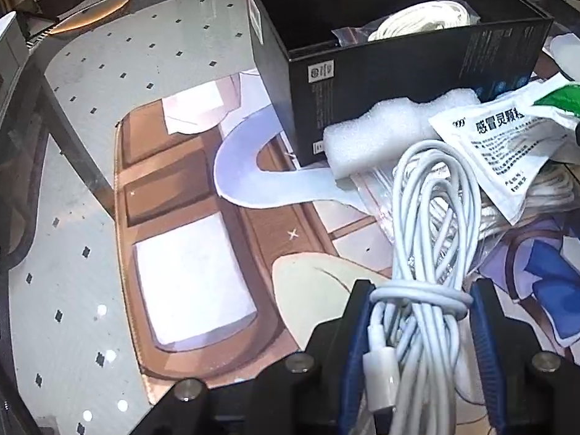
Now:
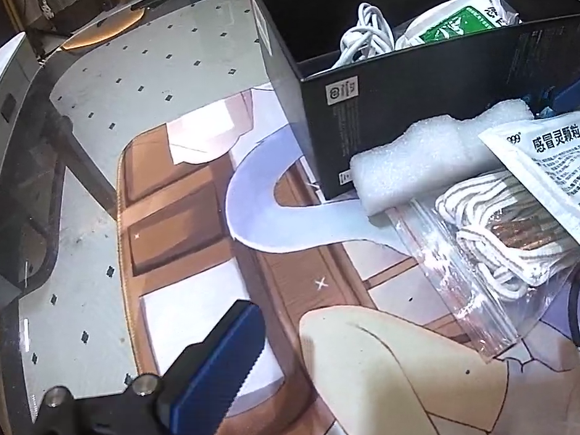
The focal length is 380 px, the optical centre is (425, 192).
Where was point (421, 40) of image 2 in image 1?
[391, 34]
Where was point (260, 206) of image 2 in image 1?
[244, 170]
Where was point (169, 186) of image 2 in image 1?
[163, 152]
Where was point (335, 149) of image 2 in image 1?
[311, 122]
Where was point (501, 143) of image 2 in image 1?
[447, 127]
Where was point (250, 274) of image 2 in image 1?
[232, 225]
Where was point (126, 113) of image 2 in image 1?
[108, 98]
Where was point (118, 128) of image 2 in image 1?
[99, 112]
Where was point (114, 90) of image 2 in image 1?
[97, 76]
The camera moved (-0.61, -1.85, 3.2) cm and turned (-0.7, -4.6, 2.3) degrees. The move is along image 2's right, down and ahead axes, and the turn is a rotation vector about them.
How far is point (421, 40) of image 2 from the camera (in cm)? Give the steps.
Same point in image 1: (391, 34)
Lens distortion: too large to triangulate
Depth by eye ≈ 22.7 cm
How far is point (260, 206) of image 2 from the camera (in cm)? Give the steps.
Same point in image 1: (244, 170)
Lens distortion: too large to triangulate
Depth by eye ≈ 17.8 cm
